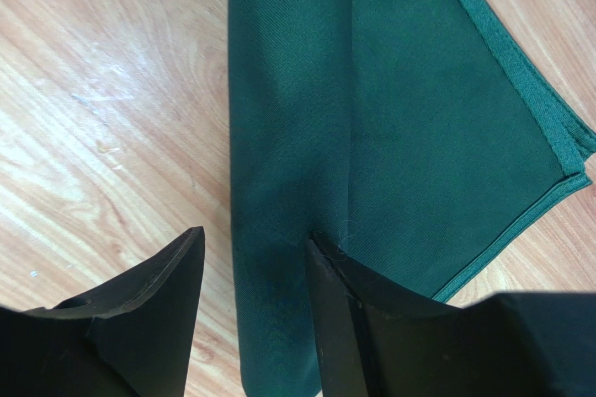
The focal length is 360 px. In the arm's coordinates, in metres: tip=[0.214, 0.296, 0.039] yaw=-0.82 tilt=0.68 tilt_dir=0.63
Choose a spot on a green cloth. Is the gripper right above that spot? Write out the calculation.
Green cloth: pixel (412, 145)
Going straight down, the gripper lands at: (251, 229)
Error right in the image ≈ 0.079 m
Error up in the image ≈ 0.037 m
Image right, in the arm's axes = (cos(yaw), sin(yaw)) = (cos(-0.82), sin(-0.82)) = (0.682, -0.731)
Image up, in the arm's axes = (-sin(yaw), cos(yaw)) = (0.731, 0.682)
Move = error right × image right + error up × image up = 0.079 × (0.682, -0.731) + 0.037 × (0.731, 0.682) = (0.081, -0.033) m
Goal = tip + move = (0.214, 0.296) + (0.081, -0.033) = (0.295, 0.263) m
Distance to move = √(0.081² + (-0.033)²) = 0.087 m
Lined up (within 0.02 m)? 0.087 ≥ 0.02, so no
